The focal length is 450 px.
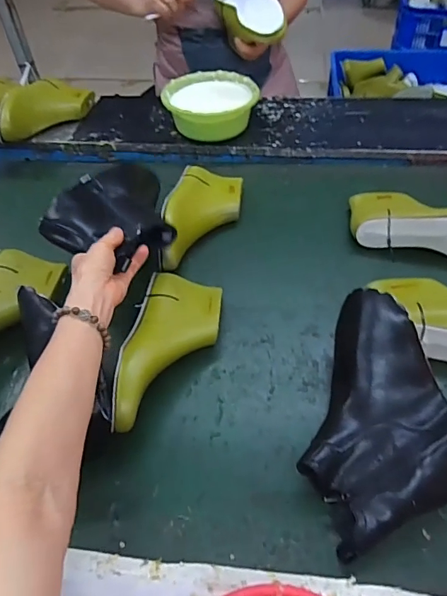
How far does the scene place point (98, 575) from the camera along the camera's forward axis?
433mm

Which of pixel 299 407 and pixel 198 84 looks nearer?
pixel 299 407

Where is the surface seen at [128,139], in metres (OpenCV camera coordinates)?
(-0.197, -0.327, 0.938)

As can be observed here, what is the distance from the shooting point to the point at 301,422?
56.5 cm

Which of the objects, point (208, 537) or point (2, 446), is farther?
point (208, 537)

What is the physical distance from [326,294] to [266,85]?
0.703 meters

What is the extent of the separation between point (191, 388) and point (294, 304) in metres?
0.207

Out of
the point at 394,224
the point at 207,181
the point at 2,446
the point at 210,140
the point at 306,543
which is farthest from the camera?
the point at 210,140

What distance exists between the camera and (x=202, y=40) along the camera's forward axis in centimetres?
104.5

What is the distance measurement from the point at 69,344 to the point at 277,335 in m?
0.318

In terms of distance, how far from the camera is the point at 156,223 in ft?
2.056

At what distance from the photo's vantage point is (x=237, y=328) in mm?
660

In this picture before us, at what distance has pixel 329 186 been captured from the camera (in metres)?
0.859

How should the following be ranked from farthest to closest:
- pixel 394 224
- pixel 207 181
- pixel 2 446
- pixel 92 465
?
pixel 207 181 → pixel 394 224 → pixel 92 465 → pixel 2 446

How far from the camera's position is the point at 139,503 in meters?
0.512

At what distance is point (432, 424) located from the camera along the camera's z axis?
1.592 feet

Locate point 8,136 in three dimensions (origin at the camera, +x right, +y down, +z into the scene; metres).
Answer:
(-0.422, -0.316, 0.893)

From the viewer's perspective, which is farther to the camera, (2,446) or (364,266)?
(364,266)

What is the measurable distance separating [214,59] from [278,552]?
1.000 m

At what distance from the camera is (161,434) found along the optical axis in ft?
1.837

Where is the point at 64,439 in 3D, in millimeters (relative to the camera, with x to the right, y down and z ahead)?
(-125, 112, 351)

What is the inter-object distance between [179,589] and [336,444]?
21.5cm

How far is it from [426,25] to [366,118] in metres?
1.160
